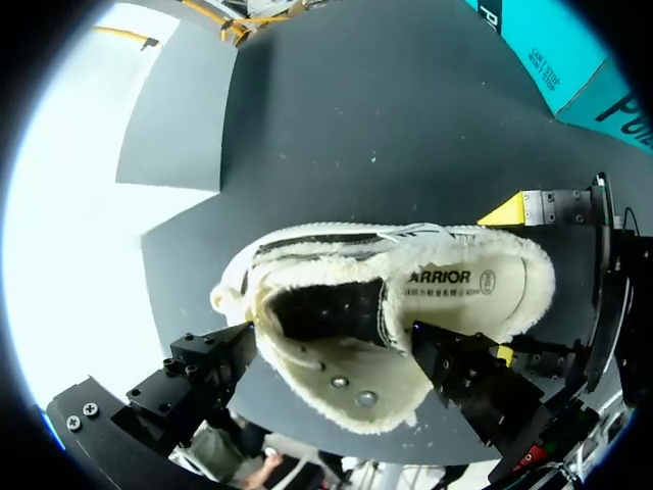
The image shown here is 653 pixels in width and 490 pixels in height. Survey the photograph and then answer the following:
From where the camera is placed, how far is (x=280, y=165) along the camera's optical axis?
0.204m

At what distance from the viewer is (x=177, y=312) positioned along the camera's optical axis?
330 millimetres

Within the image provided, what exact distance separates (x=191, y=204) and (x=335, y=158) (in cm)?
22.3

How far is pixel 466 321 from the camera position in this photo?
11.6cm

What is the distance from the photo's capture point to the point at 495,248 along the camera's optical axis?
10.1 centimetres

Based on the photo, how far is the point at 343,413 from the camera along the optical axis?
8.2 centimetres

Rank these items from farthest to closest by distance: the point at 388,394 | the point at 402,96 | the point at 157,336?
the point at 157,336
the point at 402,96
the point at 388,394

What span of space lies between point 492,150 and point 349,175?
126 mm

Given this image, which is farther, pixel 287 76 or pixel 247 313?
pixel 287 76

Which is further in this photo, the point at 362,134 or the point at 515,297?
the point at 362,134

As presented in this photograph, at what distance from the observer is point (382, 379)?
0.101 meters

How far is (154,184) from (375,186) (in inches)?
8.52

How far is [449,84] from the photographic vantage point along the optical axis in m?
0.129

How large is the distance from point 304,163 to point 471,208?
15.2 cm

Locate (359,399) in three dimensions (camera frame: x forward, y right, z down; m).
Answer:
(0.090, 0.014, 0.075)

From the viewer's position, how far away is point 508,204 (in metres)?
0.097

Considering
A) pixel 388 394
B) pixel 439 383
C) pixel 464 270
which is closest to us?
pixel 439 383

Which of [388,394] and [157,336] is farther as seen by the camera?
[157,336]

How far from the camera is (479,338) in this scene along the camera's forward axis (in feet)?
0.227

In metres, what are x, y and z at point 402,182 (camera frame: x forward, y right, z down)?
(0.159, 0.055, -0.054)

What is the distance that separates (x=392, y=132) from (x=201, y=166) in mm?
214

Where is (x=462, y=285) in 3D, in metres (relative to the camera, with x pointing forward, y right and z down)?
(0.118, 0.082, 0.022)

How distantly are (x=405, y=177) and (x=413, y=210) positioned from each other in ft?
0.091
